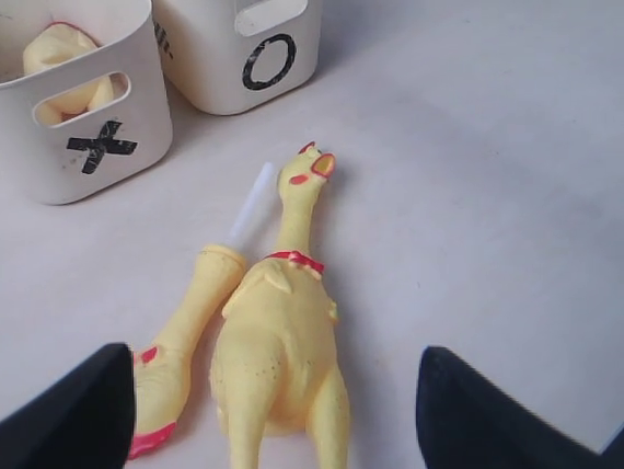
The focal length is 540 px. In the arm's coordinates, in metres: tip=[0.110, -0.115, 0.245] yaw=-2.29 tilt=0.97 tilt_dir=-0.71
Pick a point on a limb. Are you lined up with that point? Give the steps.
Limb: pixel (186, 329)
Where the gripper would land if it went straight down: below the picture
Gap right in the picture ≈ -0.067 m
Gap up in the picture ≈ 0.128 m
Picture right, in the arm's axes = (cos(yaw), sin(yaw)) = (cos(-2.29), sin(-2.29)) = (-0.659, -0.752)
Picture up, in the arm's axes = (-sin(yaw), cos(yaw)) = (0.752, -0.659)
Move = gap right · picture right + gap up · picture up = -0.067 · (-0.659, -0.752) + 0.128 · (0.752, -0.659) = (0.140, -0.034) m
Target = tip + move = (0.110, -0.115) + (0.140, -0.034) = (0.250, -0.149) m
Distance to move = √(0.140² + (-0.034)²) = 0.144 m
Lined up (within 0.02 m)? 0.144 ≥ 0.02, so no
